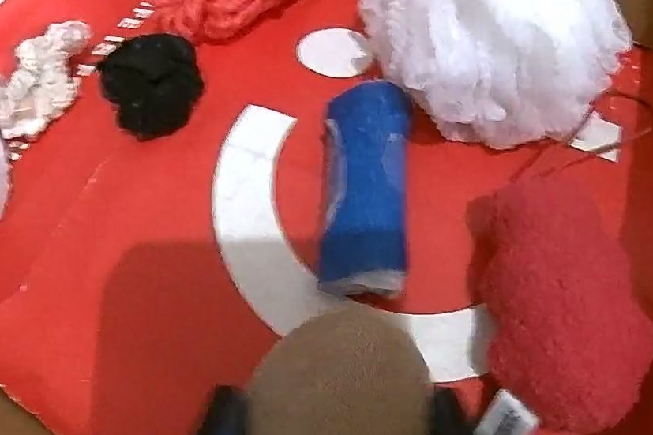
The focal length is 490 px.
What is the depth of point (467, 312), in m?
0.139
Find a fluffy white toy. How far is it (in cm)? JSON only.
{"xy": [487, 19], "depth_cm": 12.2}
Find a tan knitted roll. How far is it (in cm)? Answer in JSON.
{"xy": [338, 397], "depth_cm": 11.1}
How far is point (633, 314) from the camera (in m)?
0.105
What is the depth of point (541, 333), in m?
0.110
